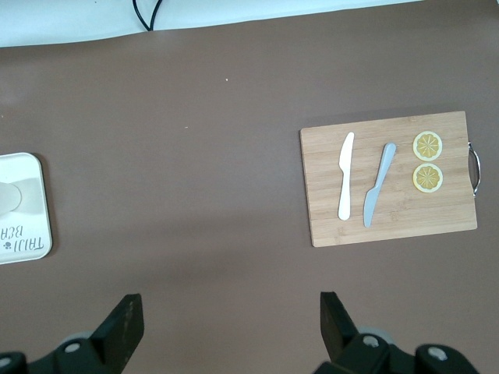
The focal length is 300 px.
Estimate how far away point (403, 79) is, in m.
0.608
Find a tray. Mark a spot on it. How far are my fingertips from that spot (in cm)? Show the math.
Where the fingertips would meet: pixel (231, 298), depth ≈ 16.4 cm
Tray: pixel (27, 230), depth ≈ 61.7 cm
Forward = object depth − fingertip depth = 61.7 − 16.4 = 45.3 cm
Right of the fingertips ≈ -45.1 cm
Down from the fingertips ≈ 2.7 cm
Straight-line distance = √(forward² + right² + down²) = √(45.3² + (-45.1)² + 2.7²) = 64.0 cm
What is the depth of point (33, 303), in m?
0.622
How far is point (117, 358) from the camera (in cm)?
12.0
